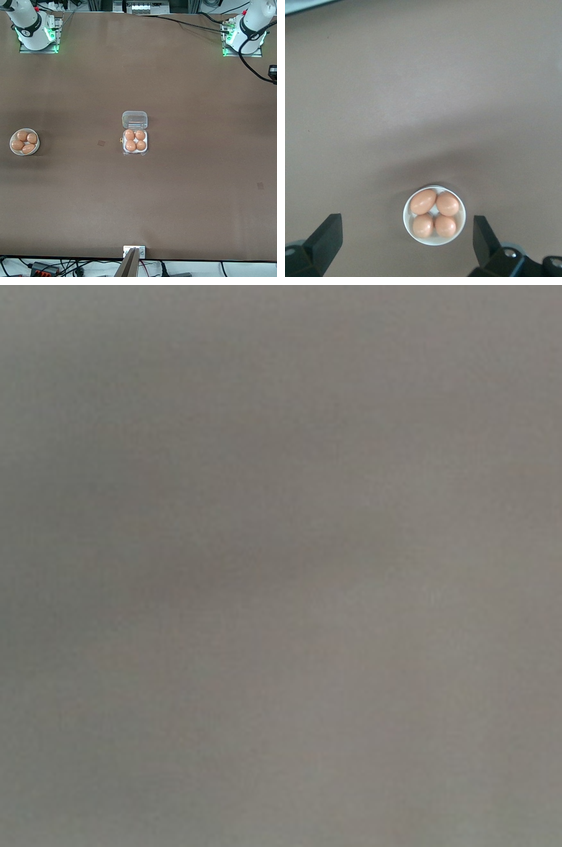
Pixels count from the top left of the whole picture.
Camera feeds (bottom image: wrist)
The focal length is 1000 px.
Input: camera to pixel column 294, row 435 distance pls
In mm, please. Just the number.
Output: 537
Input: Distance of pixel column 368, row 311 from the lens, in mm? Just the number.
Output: 504
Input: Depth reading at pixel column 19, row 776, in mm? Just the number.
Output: 654
